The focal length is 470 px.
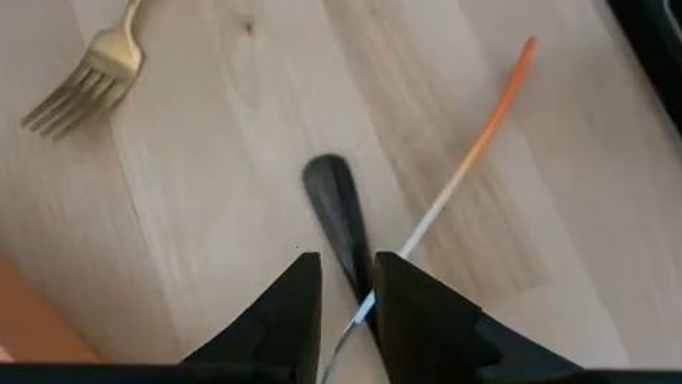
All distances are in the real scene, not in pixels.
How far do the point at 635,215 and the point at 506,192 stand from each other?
0.042 meters

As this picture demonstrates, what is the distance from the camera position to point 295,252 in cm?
16.5

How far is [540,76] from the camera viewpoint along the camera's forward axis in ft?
0.560

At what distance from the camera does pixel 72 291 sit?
166 millimetres

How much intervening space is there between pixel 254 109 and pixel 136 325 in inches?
3.57

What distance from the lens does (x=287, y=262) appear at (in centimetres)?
16.4

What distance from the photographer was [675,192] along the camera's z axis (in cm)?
16.4

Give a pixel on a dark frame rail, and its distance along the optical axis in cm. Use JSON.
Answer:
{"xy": [651, 33], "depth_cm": 16.7}

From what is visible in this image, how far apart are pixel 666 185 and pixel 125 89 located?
197 mm

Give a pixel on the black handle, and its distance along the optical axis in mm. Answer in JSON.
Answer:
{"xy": [333, 207], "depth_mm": 165}

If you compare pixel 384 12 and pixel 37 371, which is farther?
pixel 384 12

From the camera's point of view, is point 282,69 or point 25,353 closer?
point 25,353

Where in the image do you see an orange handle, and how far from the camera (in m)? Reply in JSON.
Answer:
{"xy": [469, 155], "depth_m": 0.167}

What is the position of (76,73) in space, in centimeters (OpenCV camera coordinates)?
(-10.5, -4.7, 17.4)

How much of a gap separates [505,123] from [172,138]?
122mm

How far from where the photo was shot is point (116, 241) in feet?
0.550

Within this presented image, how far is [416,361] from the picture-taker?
0.256ft

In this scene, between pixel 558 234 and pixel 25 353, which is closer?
pixel 25 353

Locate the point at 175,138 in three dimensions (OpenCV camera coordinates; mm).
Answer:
(-63, -20, 172)

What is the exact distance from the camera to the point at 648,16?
0.166m
